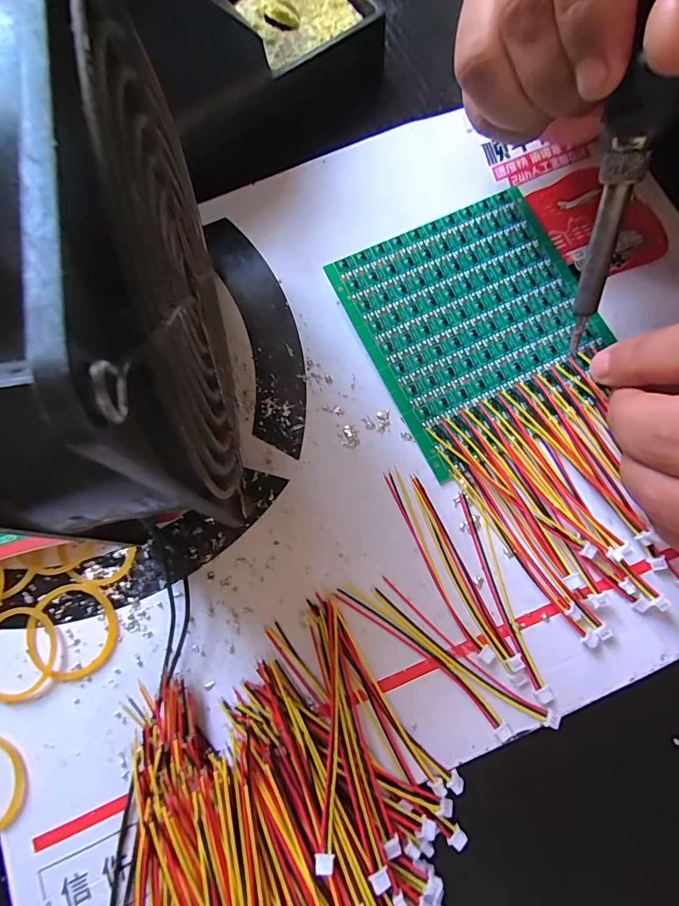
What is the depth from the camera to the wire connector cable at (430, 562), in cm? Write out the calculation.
Edge pixels: (386, 472), (479, 652)
Physical size parallel to the image plane: about 7.3 cm
Size in the image = sqrt((479 - 386)^2 + (652 - 472)^2) = 203 px
Focal length: about 430 px
Depth = focal length * physical size / size in the image = 430 * 7.3 / 203 = 15.5 cm
